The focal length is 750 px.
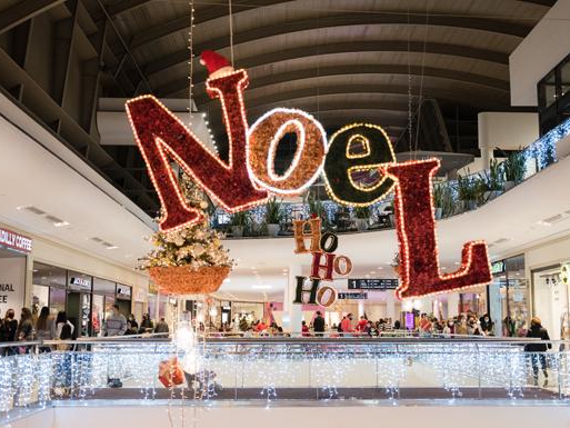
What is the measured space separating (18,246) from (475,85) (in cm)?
1670

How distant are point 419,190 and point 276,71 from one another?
22.7 metres

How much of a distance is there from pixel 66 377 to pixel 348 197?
8.09 meters

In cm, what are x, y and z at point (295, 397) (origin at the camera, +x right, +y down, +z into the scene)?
(15, 281, 1148)

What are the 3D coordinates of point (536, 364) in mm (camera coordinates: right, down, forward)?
(3902, 2331, 11567)

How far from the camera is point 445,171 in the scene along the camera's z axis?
29340mm

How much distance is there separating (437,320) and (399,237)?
80.9ft

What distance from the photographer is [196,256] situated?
6.24 metres

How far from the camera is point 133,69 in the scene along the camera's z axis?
71.3 ft

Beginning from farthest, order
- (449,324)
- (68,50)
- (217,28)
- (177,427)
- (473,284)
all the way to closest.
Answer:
1. (449,324)
2. (217,28)
3. (68,50)
4. (177,427)
5. (473,284)

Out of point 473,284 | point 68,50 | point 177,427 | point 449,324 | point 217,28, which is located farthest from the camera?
point 449,324

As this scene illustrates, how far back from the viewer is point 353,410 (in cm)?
1143

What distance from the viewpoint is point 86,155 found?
59.8 feet

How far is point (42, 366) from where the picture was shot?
10725 millimetres

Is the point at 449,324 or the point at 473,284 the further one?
the point at 449,324

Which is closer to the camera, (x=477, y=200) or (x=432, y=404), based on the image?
(x=432, y=404)

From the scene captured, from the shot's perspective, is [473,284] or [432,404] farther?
[432,404]

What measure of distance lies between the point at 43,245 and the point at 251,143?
594 inches

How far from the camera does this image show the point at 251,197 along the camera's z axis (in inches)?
191

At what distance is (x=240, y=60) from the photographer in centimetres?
2354

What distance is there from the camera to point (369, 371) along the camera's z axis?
1157cm

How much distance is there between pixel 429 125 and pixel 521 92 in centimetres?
1029

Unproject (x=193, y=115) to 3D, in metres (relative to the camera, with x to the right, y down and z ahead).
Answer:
(-2.08, -2.26, 17.14)
